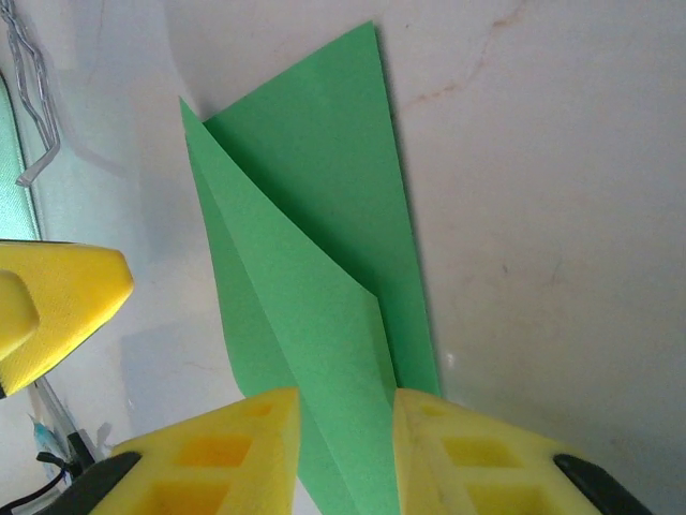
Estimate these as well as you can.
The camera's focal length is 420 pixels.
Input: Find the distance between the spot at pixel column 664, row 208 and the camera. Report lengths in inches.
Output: Approx. 2.5 in
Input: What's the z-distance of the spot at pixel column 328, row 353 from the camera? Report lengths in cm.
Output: Approx. 11.6 cm
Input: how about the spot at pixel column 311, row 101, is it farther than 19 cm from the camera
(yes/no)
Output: No
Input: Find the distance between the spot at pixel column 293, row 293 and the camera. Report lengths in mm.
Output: Approx. 119 mm
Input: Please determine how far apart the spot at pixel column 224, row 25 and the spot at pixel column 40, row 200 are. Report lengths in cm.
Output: Approx. 31.7 cm
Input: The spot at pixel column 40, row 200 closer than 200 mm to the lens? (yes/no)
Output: No
